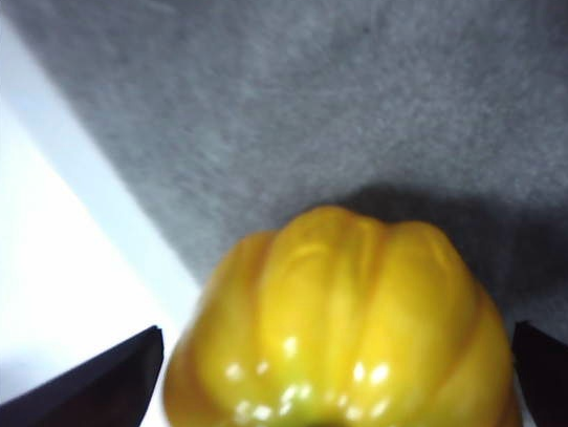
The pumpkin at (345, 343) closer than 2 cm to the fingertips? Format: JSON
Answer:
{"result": false}
